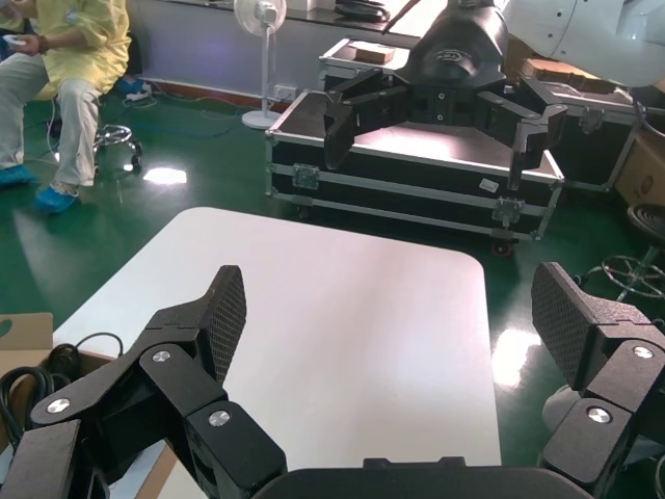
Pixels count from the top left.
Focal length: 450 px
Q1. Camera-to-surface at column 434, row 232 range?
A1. Approx. 2.18 m.

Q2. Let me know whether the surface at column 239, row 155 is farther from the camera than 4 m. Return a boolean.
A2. False

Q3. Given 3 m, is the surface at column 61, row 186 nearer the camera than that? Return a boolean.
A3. True

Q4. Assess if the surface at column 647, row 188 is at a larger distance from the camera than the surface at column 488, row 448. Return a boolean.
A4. True

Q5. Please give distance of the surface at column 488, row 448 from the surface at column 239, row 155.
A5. Approx. 2.56 m.

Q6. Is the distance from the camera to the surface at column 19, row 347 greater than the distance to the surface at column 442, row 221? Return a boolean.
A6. False

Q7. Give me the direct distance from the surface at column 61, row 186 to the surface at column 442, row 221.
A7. Approx. 1.75 m.

